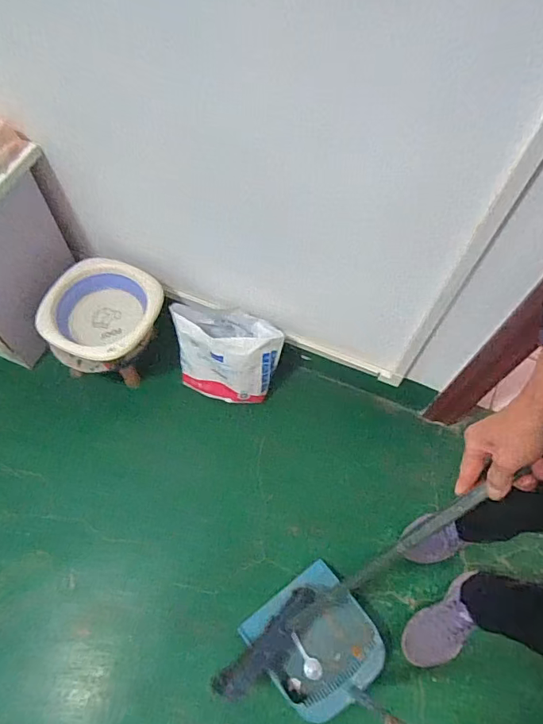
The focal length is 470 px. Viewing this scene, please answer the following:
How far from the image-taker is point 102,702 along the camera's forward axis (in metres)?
0.92

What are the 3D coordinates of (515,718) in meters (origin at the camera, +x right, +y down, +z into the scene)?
(0.479, 0.706, 0.935)

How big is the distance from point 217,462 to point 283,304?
1.401 feet

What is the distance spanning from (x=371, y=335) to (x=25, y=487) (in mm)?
901

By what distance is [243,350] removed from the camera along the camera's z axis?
1.09 m

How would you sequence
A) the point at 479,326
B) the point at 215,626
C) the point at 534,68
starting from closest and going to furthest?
the point at 534,68
the point at 479,326
the point at 215,626

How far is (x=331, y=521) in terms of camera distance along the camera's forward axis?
43.87 inches

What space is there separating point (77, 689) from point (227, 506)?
48.2 cm

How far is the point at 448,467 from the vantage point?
117.8cm

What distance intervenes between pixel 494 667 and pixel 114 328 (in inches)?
44.80

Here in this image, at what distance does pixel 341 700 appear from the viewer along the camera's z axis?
0.90m

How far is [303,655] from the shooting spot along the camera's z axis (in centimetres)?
95.0

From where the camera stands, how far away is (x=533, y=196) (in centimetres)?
66.9

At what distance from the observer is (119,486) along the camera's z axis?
1.13 metres

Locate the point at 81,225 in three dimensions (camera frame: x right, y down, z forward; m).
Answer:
(-0.468, -0.334, 1.135)

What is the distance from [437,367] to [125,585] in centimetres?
85.3

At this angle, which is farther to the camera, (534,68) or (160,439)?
(160,439)

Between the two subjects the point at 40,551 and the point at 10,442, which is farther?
the point at 10,442

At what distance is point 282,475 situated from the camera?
1.16 metres

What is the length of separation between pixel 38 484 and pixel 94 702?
1.596 feet

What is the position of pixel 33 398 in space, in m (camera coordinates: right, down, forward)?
(-0.637, 0.101, 1.214)

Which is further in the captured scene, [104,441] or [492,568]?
[104,441]

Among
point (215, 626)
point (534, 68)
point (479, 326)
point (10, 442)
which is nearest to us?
point (534, 68)
